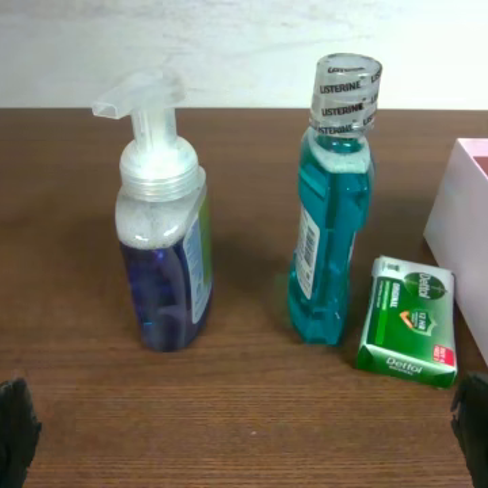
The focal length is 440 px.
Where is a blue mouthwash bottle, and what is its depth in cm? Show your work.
Position in the image: (335, 178)
Edges: (300, 195), (369, 202)
Size in pixels = √((369 - 300)² + (202 - 195)²) = 69 px
Physical size ≈ 3.7 cm
Depth = focal length · physical size / size in pixels = 440 · 3.7 / 69 = 23.6 cm
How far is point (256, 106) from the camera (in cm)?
59.9
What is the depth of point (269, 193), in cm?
43.5
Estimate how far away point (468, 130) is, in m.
0.56
